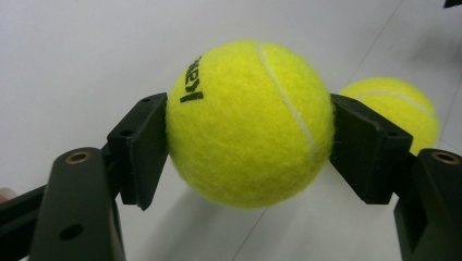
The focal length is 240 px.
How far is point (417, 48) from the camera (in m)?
0.27
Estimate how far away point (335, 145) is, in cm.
10.1
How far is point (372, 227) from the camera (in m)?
0.16
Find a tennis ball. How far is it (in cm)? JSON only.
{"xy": [251, 116], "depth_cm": 7.8}
